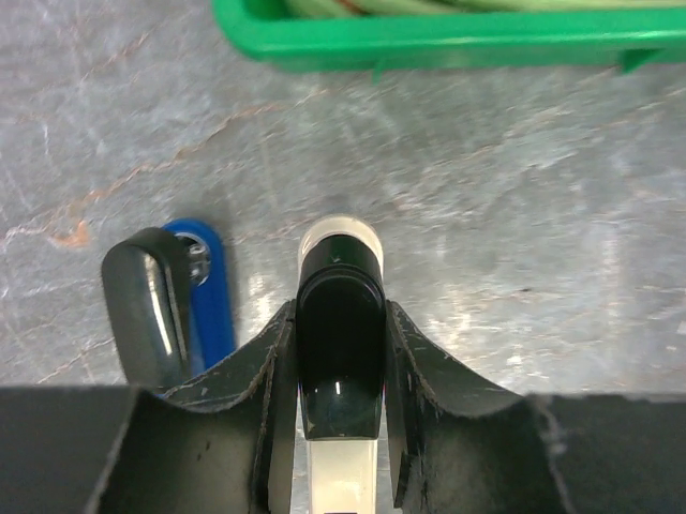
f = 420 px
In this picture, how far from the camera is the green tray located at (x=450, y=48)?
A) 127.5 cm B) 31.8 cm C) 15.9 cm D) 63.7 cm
C

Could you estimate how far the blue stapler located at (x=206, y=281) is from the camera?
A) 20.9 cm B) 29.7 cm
A

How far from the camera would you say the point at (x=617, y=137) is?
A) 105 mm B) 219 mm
B

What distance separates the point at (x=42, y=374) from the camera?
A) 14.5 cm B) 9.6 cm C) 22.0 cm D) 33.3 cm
C

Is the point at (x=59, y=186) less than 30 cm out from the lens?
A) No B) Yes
B

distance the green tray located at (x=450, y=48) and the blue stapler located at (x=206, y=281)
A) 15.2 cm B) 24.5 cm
A

